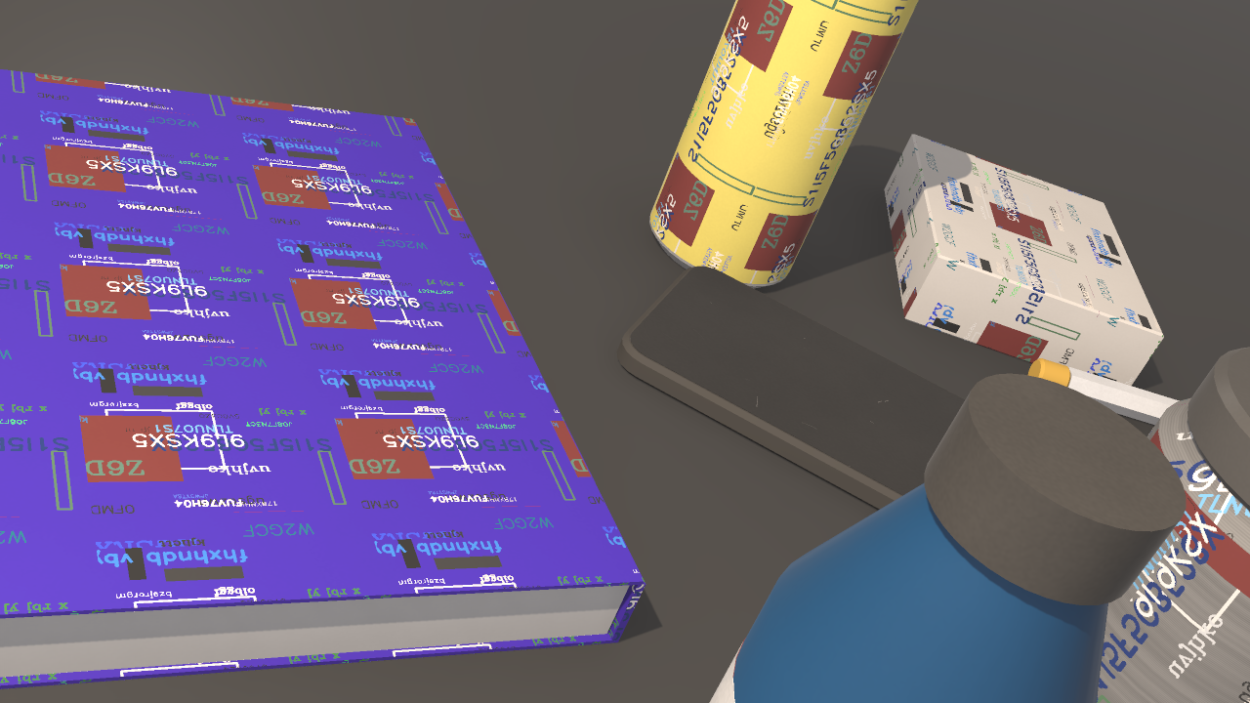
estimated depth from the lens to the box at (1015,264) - 0.500 metres.
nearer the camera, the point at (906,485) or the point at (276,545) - The point at (276,545).
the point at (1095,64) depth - 0.856 metres.
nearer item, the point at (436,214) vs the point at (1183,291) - The point at (436,214).
